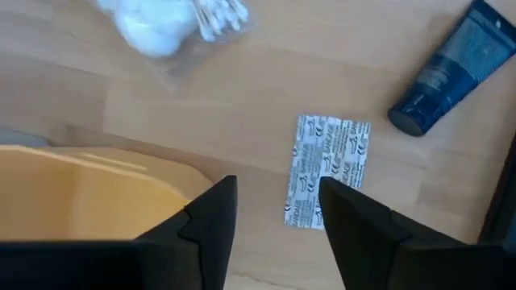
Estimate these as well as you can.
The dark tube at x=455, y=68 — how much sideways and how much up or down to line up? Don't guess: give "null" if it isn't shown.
119 mm to the right, then 42 mm up
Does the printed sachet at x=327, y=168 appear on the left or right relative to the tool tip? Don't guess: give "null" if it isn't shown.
right
